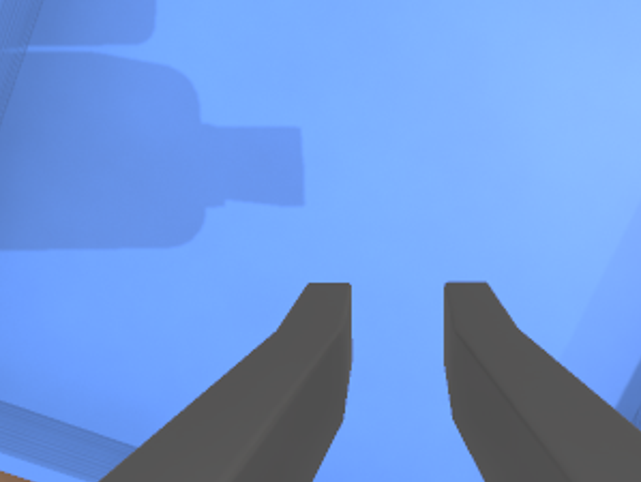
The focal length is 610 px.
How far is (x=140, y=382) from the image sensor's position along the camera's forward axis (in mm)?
237

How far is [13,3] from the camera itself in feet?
0.613

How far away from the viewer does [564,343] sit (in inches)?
8.53

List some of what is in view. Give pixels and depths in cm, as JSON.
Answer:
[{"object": "tray", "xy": [359, 91], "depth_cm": 19.8}]

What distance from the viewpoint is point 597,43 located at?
0.184 meters

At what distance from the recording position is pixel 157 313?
0.228 meters
